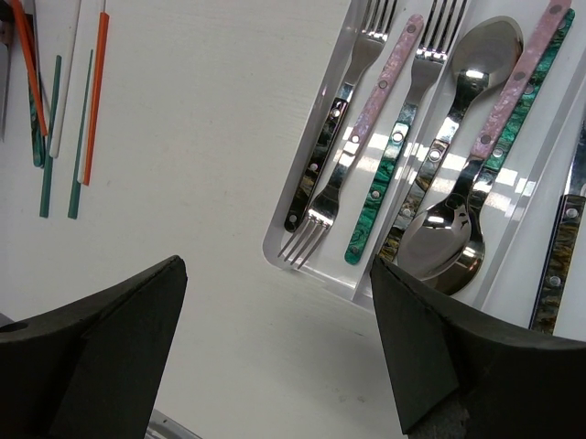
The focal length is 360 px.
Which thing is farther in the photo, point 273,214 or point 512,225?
point 273,214

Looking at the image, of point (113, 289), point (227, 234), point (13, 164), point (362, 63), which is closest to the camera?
point (113, 289)

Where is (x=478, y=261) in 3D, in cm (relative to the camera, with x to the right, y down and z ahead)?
(12.6, 2.5, 24.3)

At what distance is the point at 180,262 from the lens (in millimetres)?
143

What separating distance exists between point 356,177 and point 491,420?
237mm

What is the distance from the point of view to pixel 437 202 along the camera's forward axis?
265 millimetres

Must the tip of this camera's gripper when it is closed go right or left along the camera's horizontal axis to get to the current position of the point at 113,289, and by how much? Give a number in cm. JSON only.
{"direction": "left", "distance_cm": 4.6}

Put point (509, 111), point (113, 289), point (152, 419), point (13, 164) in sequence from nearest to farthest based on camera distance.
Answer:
point (113, 289), point (509, 111), point (152, 419), point (13, 164)

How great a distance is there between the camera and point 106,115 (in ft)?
1.271

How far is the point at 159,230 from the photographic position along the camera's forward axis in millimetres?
361

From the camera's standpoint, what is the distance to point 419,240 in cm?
24.8

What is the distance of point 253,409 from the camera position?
0.324 m

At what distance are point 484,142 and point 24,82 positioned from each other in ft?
1.681

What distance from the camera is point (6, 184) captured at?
17.46 inches

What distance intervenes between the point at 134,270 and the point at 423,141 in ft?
0.999

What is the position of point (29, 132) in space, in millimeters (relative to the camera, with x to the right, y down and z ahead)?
(-319, -113, 430)

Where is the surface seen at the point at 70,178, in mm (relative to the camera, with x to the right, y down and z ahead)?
(-254, -53, 406)

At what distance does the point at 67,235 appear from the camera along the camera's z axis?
1.334 ft

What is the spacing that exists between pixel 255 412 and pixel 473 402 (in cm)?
29.8

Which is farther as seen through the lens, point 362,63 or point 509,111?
point 362,63

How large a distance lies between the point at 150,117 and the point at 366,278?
10.58 inches

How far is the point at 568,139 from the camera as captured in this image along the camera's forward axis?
0.786ft

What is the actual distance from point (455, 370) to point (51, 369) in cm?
7.9

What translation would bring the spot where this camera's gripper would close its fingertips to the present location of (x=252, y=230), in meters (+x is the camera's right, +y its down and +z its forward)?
(-0.031, -0.012, 0.176)

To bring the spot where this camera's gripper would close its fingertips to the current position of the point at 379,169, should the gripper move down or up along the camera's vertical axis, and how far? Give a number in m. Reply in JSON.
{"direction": "up", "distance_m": 0.059}

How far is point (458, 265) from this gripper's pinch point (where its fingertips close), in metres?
0.148

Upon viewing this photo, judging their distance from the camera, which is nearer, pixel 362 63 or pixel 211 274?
pixel 362 63
